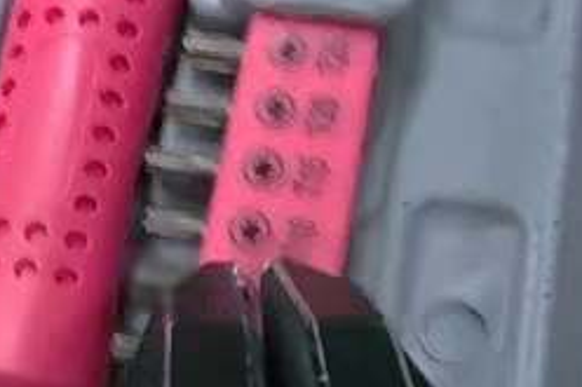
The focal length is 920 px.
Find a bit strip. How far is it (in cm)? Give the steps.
Position in the image: (285, 137)
Edges: (227, 135), (361, 157)
Apparent size = √((361 − 227)² + (157 − 135)²) = 136 px
Physical size ≈ 1.6 cm
Depth = focal length × physical size / apparent size = 920 × 1.6 / 136 = 10.8 cm
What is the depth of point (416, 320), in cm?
10.9
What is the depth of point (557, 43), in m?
0.115
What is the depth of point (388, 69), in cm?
11.6
